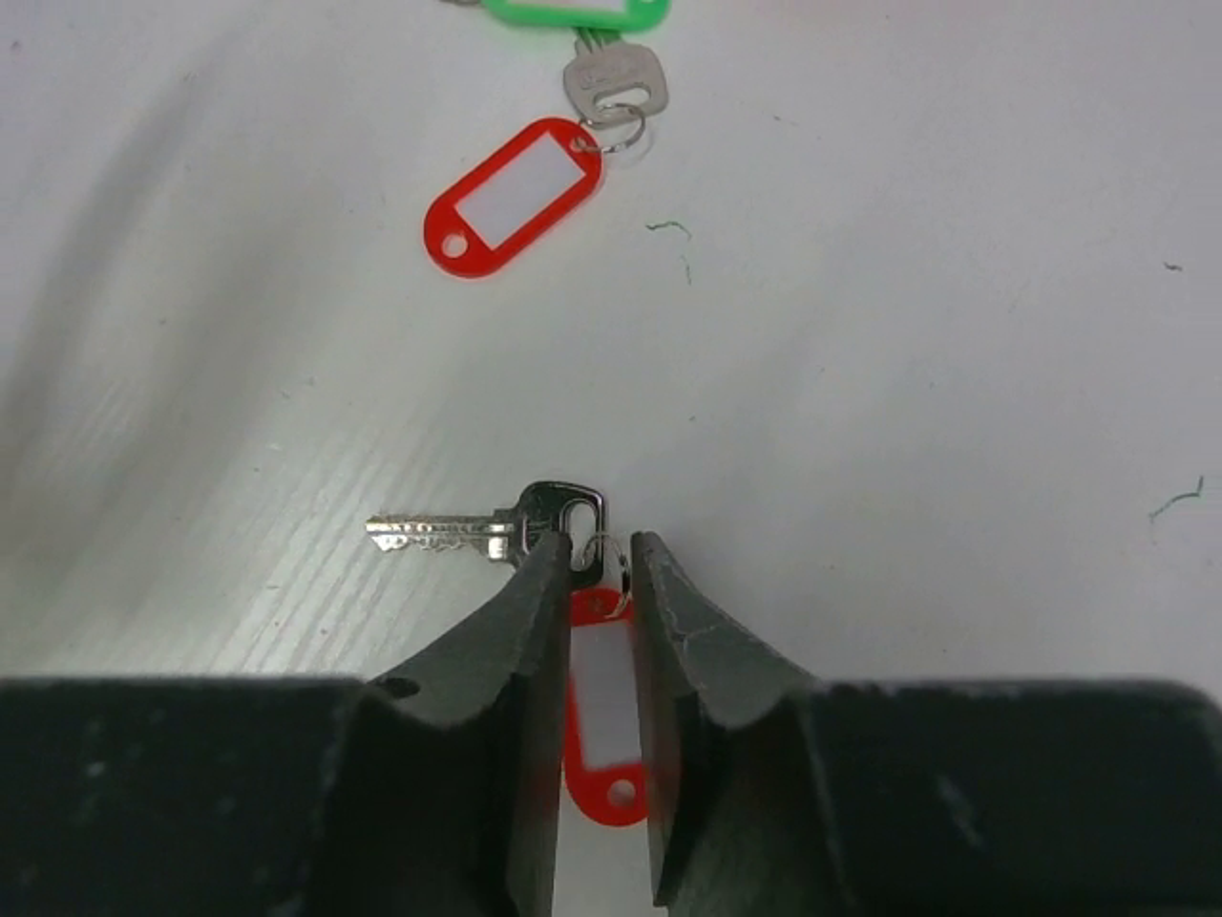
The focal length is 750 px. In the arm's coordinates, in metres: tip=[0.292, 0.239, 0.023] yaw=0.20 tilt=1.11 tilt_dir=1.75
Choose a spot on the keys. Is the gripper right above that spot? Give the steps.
Keys: at (478, 532)
Going straight down, the gripper lands at: (600, 552)
Offset right in the picture ~ -0.027 m
Offset up in the picture ~ 0.004 m
Picture right, in the arm's axes = (cos(yaw), sin(yaw)) = (cos(0.20), sin(0.20)) = (0.980, 0.199)
Picture up, in the arm's axes = (-sin(yaw), cos(yaw)) = (-0.199, 0.980)
Move = offset right * picture right + offset up * picture up = -0.027 * (0.980, 0.199) + 0.004 * (-0.199, 0.980) = (-0.027, -0.001) m
Goal = tip + move = (0.292, 0.239) + (-0.027, -0.001) = (0.265, 0.238) m
Distance to move = sqrt((-0.027)**2 + (-0.001)**2) = 0.027 m
Lined up (within 0.02 m)? 0.027 >= 0.02, so no
